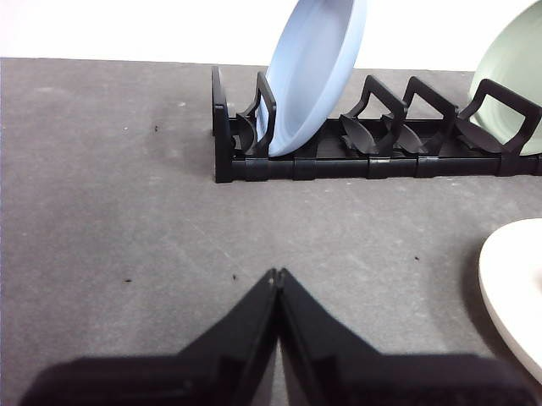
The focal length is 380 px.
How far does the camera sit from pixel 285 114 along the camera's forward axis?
1.358 feet

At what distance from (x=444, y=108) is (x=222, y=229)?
0.266 meters

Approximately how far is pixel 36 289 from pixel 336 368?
26.3 cm

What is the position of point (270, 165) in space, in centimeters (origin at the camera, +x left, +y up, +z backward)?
(0.7, 3.8, -38.2)

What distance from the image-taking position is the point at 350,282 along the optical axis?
0.932ft

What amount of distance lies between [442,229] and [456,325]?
0.351 feet

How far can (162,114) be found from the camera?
49.7 centimetres

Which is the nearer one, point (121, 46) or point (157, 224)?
point (157, 224)

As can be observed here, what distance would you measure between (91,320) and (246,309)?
18.3cm

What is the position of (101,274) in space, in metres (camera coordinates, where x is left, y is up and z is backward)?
(0.123, -0.050, -0.271)

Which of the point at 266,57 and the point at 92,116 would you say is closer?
the point at 92,116

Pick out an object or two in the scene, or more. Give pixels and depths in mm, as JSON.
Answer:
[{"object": "rack", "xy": [356, 161], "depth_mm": 400}, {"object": "blue plate", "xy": [313, 72], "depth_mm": 399}]

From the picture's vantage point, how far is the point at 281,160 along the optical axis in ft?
1.262

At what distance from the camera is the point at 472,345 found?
249 mm

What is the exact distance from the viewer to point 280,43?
457 millimetres

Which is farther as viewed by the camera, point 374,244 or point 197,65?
point 197,65

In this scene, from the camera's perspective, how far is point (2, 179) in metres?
0.353

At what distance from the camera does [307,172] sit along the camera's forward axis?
15.39 inches
